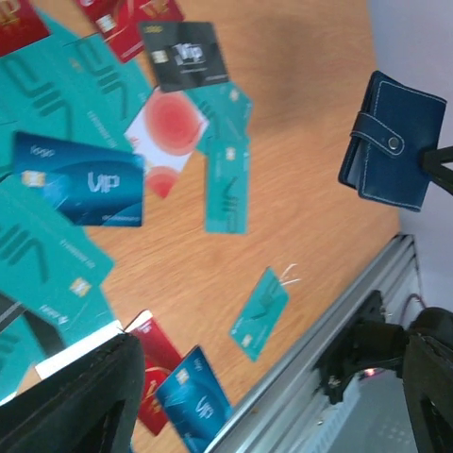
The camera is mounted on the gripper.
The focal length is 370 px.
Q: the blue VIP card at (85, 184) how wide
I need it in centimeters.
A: 5.0 cm
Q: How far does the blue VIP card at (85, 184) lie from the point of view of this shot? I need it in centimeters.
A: 24.2 cm
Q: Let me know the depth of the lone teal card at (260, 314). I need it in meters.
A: 0.381 m
